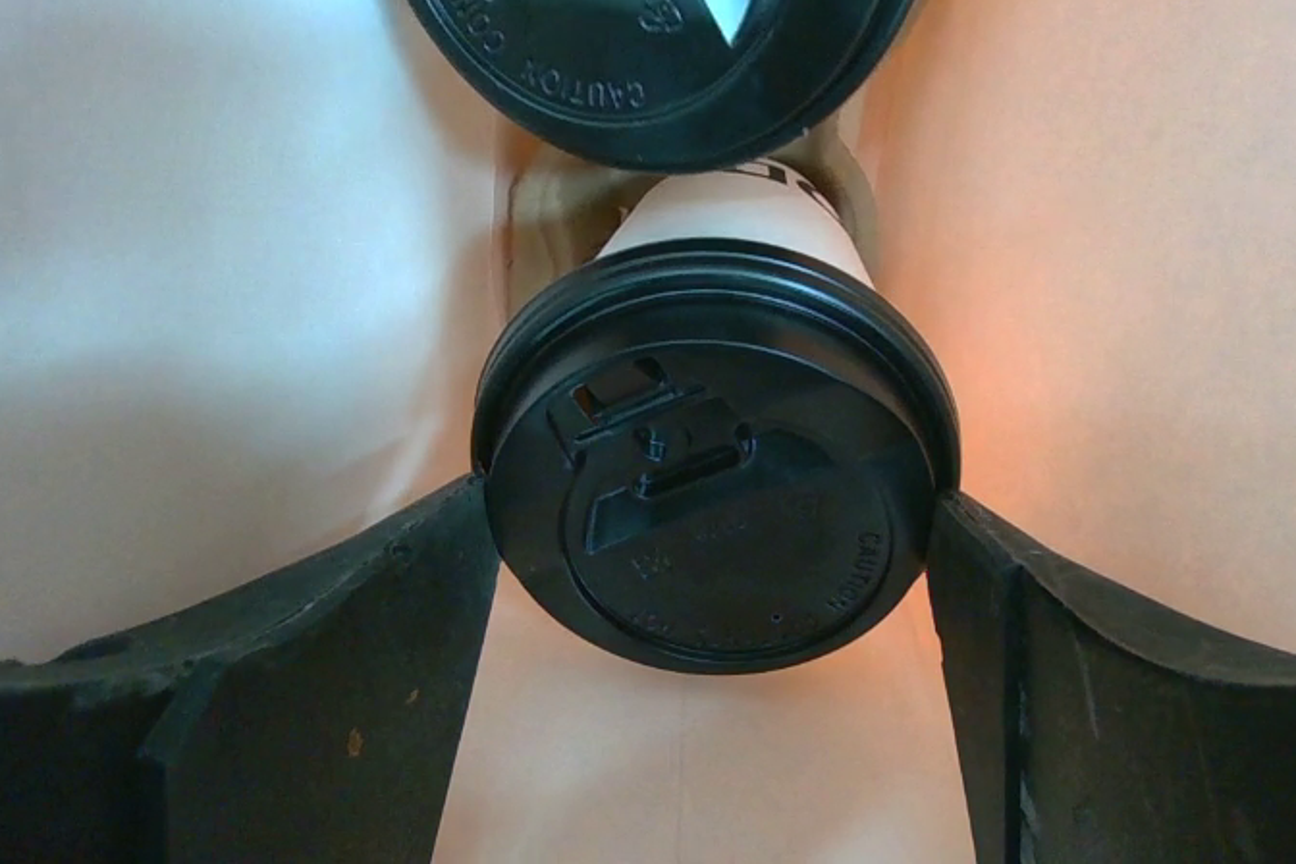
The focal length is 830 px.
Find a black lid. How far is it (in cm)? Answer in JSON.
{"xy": [714, 419], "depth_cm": 13.0}
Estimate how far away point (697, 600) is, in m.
0.150
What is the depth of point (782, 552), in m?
0.144
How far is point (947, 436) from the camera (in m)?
0.142
